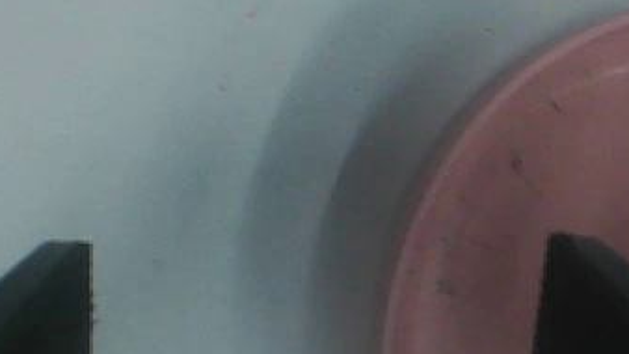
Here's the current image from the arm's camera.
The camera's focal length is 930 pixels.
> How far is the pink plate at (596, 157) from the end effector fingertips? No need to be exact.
7 inches.
